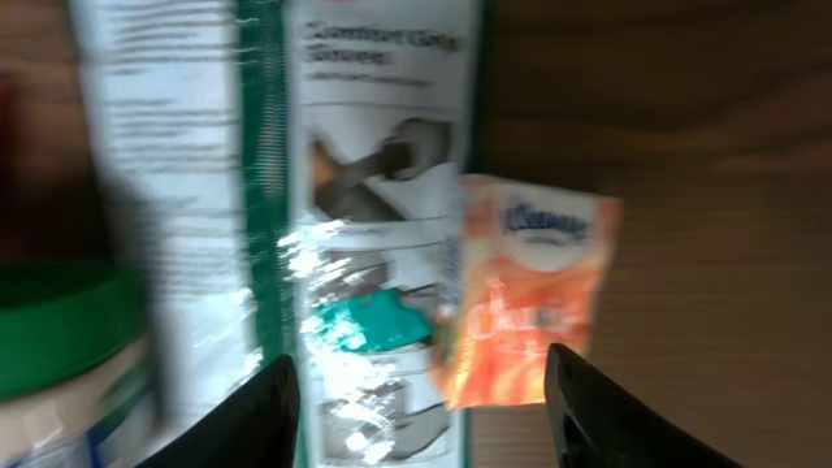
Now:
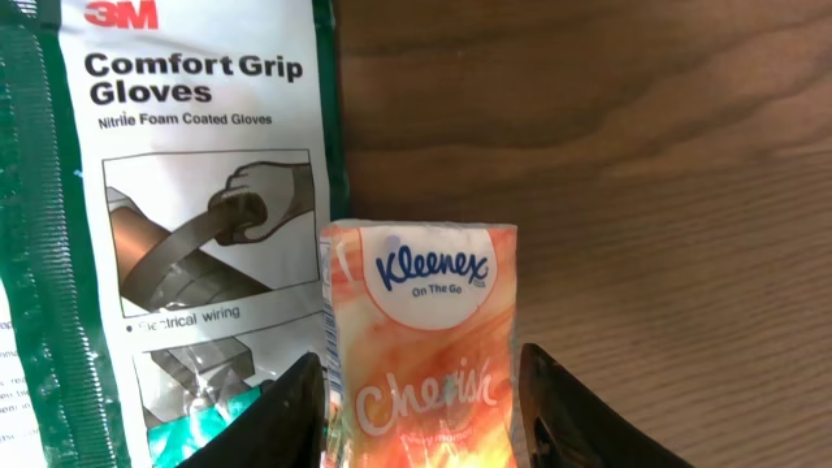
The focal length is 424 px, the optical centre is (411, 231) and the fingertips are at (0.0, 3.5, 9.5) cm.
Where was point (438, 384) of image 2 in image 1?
[532, 314]
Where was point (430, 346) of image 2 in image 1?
[532, 283]
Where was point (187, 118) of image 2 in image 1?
[369, 78]
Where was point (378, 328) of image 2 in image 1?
[494, 262]
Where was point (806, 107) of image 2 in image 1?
out of view
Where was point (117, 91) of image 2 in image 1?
[325, 52]
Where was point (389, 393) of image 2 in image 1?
[495, 311]
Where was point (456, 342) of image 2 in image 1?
[553, 284]
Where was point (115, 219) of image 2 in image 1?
[311, 149]
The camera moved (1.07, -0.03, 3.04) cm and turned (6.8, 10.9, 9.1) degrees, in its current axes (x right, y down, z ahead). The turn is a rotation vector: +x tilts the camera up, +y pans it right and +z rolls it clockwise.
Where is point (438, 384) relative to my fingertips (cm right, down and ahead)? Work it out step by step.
Match in image 1: (532, 314)
Lens distortion: small
Without the rotation = (532, 314) rotated by (-6.8, -10.9, -9.1) degrees = (466, 349)
Parallax in y = 349 - 384 = -35 px
Pixels from centre = 349 - 231 = 118 px
Depth = (focal length * move down - pixels from centre * move ahead) / parallax = (424 * (-0.03) - 118 * 3.04) / (-35) = (-12.72 - 358.72) / (-35) = -371.44 / (-35) = 10.6 cm
Right of the camera = (x - centre x) * depth / focal length = (438 - 411) * 10.6 / 424 = 0.7 cm
Down from the camera = (y - centre y) * depth / focal length = (384 - 231) * 10.6 / 424 = 3.8 cm
From the fingertips = (right, down, depth) - fingertips = (0.7, 3.8, 10.6) - (0.0, 3.5, 9.5) = (0.7, 0.3, 1.1) cm
Between the fingers? maybe
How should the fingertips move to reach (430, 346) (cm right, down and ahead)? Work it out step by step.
Match in image 1: (532, 283)
Lens distortion: small
Without the rotation = (532, 283) rotated by (-6.8, -10.9, -9.1) degrees = (460, 319)
Parallax in x = 460 - 430 = 30 px
Pixels from centre = 460 - 411 = 49 px
Depth = (focal length * move right - pixels from centre * move ahead) / parallax = (424 * 1.07 - 49 * 3.04) / 30 = (453.68 - 148.96) / 30 = 304.72 / 30 = 10.2 cm
Right of the camera = (x - centre x) * depth / focal length = (430 - 411) * 10.2 / 424 = 0.5 cm
Down from the camera = (y - centre y) * depth / focal length = (346 - 231) * 10.2 / 424 = 2.8 cm
From the fingertips = (right, down, depth) - fingertips = (0.5, 2.8, 10.2) - (0.0, 3.5, 9.5) = (0.5, -0.7, 0.7) cm
Between the fingers? maybe
